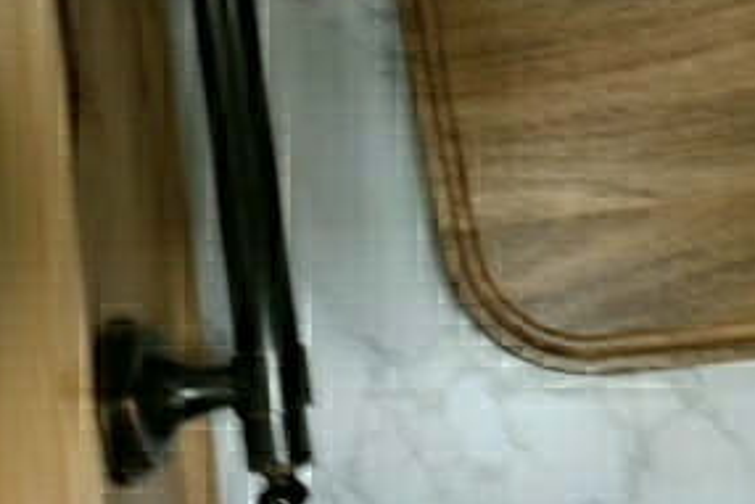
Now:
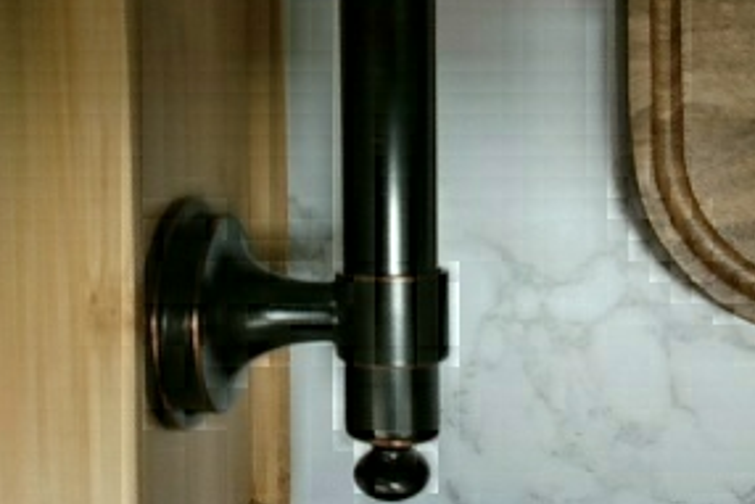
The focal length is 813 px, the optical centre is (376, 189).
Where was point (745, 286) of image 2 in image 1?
[537, 342]
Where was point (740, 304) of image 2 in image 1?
[536, 356]
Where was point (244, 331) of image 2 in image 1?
[168, 405]
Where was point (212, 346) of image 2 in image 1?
[146, 418]
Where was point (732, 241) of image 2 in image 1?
[524, 311]
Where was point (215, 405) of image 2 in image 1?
[152, 463]
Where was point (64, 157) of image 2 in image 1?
[39, 289]
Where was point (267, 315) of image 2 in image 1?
[184, 393]
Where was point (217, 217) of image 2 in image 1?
[142, 329]
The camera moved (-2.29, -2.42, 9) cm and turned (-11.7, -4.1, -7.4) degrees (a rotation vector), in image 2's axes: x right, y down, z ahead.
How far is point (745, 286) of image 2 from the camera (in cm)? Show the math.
In image 1: (537, 342)
Lens distortion: small
Without the rotation = (537, 342) rotated by (11.7, 4.1, 7.4) degrees = (584, 199)
Disparity in x = 584 - 745 = -161 px
Pixels from centre = 584 - 376 = 208 px
Depth = (focal length · move right - pixels from centre · move ahead) / disparity = (813 · (-2.29) - 208 · 9) / (-161) = (-1861.77 - 1872) / (-161) = -3733.77 / (-161) = 23.2 cm
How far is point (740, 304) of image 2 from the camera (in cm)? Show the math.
In image 1: (536, 356)
Lens distortion: small
Without the rotation = (536, 356) rotated by (11.7, 4.1, 7.4) degrees = (581, 212)
Disparity in x = 581 - 740 = -159 px
Pixels from centre = 581 - 376 = 205 px
Depth = (focal length · move right - pixels from centre · move ahead) / disparity = (813 · (-2.29) - 205 · 9) / (-159) = (-1861.77 - 1845) / (-159) = -3706.77 / (-159) = 23.3 cm
